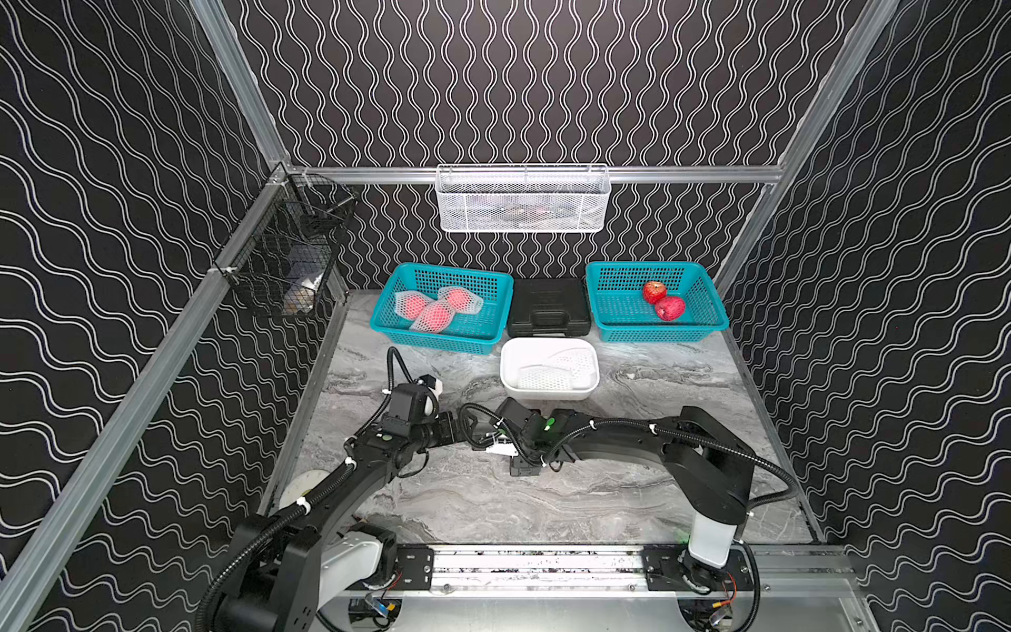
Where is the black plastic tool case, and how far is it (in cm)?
(540, 307), 111.4 cm
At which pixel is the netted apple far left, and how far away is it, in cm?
(409, 303), 109.9 cm
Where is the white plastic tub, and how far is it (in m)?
(535, 368), 0.983 m
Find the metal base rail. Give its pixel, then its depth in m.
(587, 578), 0.754 m
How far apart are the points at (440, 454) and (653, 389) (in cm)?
55.6
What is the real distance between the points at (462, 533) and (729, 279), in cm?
102.7
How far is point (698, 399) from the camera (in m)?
1.00
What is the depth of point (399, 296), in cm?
111.4
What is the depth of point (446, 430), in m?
0.78
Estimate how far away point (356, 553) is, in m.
0.58
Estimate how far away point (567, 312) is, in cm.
109.5
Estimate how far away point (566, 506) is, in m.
0.84
